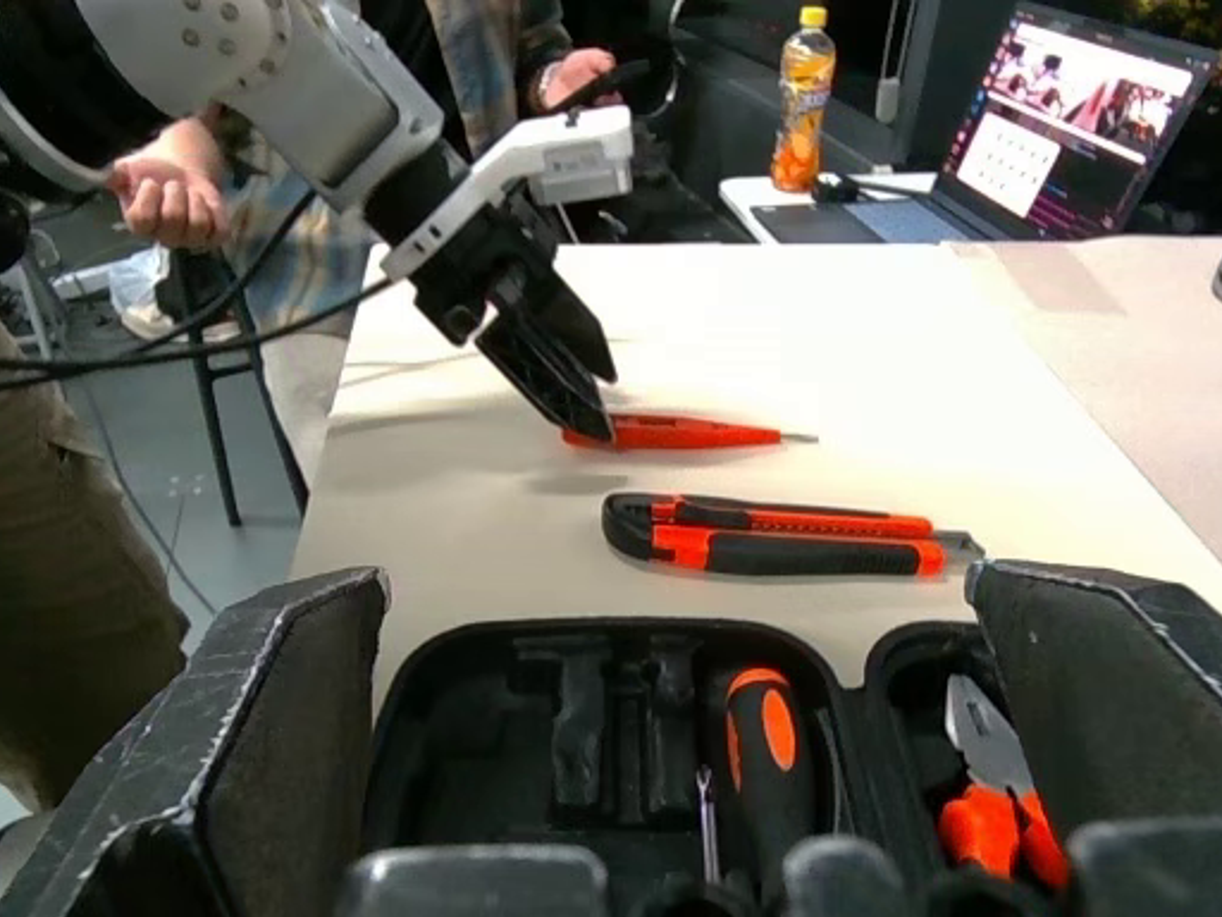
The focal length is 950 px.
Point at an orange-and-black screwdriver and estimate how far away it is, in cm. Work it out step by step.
Location: (774, 774)
Opposite edges: (736, 788), (815, 767)
Size in the image = √((815 - 736)² + (788 - 767)²) = 82 px
Real size ≈ 2.4 cm
Depth = focal length · real size / size in the image = 950 · 2.4 / 82 = 27.8 cm
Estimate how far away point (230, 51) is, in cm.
31.3
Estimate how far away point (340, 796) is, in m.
0.080
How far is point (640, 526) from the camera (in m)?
0.367
